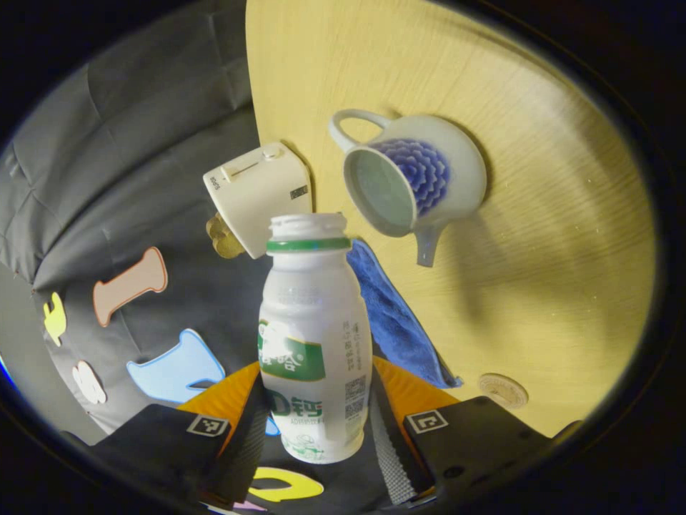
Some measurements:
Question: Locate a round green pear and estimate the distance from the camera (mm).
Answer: I don't see the round green pear anywhere in the frame.

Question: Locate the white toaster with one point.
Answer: (257, 189)

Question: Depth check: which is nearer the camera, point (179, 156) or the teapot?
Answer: the teapot

